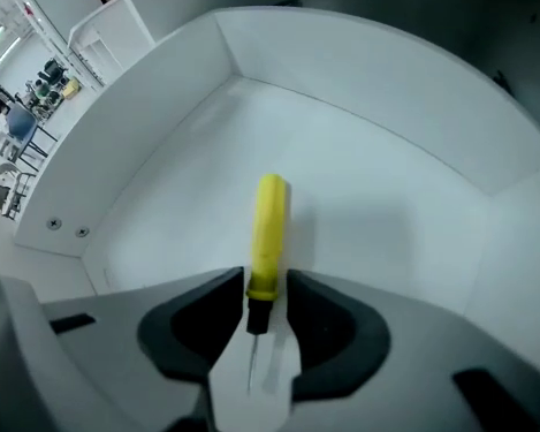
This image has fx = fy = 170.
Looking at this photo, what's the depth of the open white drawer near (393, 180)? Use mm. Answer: Approximately 103mm
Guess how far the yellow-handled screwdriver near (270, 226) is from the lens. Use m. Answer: Approximately 0.099m
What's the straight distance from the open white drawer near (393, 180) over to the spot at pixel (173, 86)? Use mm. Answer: Approximately 191mm
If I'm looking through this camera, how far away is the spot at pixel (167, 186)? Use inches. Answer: Approximately 5.0in
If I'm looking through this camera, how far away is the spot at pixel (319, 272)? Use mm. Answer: Approximately 101mm
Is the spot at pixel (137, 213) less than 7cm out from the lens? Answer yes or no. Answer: No
